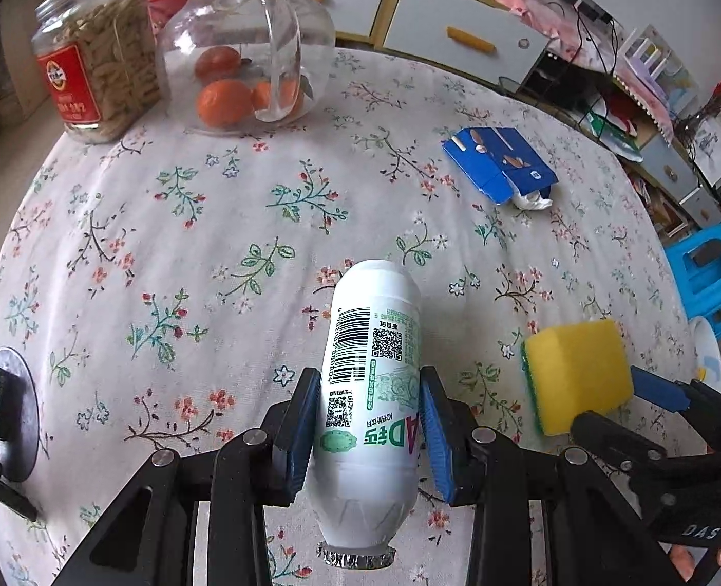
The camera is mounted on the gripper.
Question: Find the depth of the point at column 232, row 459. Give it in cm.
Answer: Approximately 6.3 cm.

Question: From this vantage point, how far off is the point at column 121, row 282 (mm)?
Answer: Approximately 133 mm.

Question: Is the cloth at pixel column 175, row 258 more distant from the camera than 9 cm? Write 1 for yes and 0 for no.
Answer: 1

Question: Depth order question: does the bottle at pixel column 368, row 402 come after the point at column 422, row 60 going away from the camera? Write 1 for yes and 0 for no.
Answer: 0

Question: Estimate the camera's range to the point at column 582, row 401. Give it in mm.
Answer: Approximately 125 mm.

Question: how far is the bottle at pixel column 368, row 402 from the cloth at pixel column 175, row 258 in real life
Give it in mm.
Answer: Approximately 126 mm.

